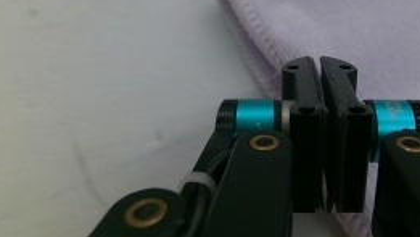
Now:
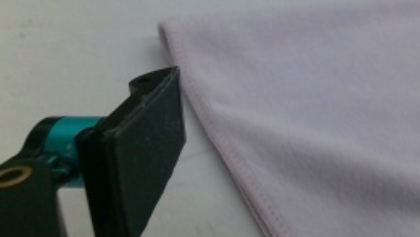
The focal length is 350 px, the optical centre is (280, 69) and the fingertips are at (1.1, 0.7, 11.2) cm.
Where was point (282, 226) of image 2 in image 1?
out of view
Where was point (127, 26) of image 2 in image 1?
out of view
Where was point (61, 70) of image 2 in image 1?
[89, 59]
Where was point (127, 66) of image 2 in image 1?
[181, 44]
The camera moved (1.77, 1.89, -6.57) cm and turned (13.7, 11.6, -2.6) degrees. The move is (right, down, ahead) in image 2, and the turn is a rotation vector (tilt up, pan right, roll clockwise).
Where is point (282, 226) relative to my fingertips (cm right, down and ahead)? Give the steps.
In image 1: out of view, so can't triangulate
Estimated depth ≈ 14.0 cm
Right of the camera = (x - centre x) * depth / focal length = (282 - 280) * 14.0 / 350 = 0.1 cm
Down from the camera = (y - centre y) * depth / focal length = (226 - 69) * 14.0 / 350 = 6.3 cm
From the fingertips = (right, down, depth) - fingertips = (0.1, 6.3, 14.0) - (1.1, 0.7, 11.2) = (-1.0, 5.6, 2.8) cm
Would closing now pinch that exact spot? no
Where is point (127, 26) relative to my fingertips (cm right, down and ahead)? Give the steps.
In image 1: out of view, so can't triangulate
Estimated depth ≈ 20.0 cm
Right of the camera = (x - centre x) * depth / focal length = (127 - 280) * 20.0 / 350 = -8.7 cm
Down from the camera = (y - centre y) * depth / focal length = (26 - 69) * 20.0 / 350 = -2.5 cm
From the fingertips = (right, down, depth) - fingertips = (-8.7, -2.5, 20.0) - (1.1, 0.7, 11.2) = (-9.8, -3.2, 8.8) cm
Would closing now pinch that exact spot? no
